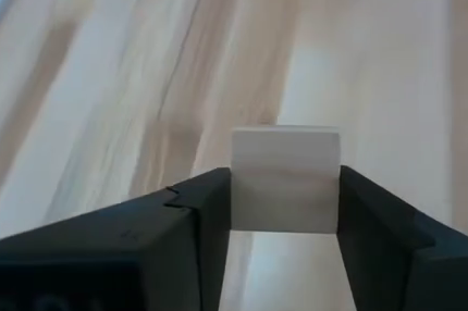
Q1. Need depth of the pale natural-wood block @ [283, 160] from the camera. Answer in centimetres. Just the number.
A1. 9.8

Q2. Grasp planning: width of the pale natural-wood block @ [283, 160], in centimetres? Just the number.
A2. 3.0

